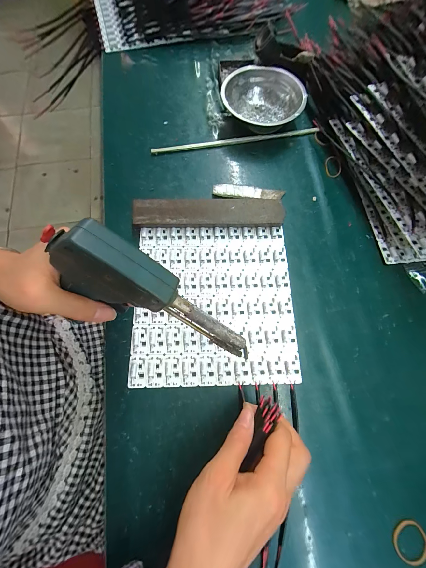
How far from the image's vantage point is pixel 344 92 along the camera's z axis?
332mm

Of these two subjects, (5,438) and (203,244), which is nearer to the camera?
(5,438)

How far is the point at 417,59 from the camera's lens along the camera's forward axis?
10.61 inches

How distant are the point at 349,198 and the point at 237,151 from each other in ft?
0.608

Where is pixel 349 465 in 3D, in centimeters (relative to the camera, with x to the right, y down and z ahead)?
(14.3, 19.0, 23.6)

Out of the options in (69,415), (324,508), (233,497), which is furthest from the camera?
(69,415)

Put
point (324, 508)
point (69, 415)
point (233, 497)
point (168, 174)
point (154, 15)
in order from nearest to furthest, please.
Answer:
point (233, 497) → point (324, 508) → point (69, 415) → point (168, 174) → point (154, 15)

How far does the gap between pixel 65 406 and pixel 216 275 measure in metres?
0.235

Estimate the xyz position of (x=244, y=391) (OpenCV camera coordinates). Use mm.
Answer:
(36, 123, 256)

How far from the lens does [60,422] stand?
0.838 ft

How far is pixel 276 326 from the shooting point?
0.914 ft

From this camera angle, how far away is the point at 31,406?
0.225m

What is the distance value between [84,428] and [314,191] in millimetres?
449

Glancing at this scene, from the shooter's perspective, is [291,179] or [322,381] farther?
[291,179]

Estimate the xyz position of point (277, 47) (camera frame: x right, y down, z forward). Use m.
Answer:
(0.100, -0.369, 0.352)

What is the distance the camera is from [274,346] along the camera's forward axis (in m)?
0.272

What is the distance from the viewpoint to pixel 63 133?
3.957ft

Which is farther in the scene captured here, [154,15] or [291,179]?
[154,15]

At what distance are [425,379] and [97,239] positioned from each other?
1.222ft

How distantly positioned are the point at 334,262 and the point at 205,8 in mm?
513

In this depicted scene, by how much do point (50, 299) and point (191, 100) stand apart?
0.398 m

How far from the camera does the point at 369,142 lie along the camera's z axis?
0.306 m

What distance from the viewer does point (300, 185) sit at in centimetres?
33.9
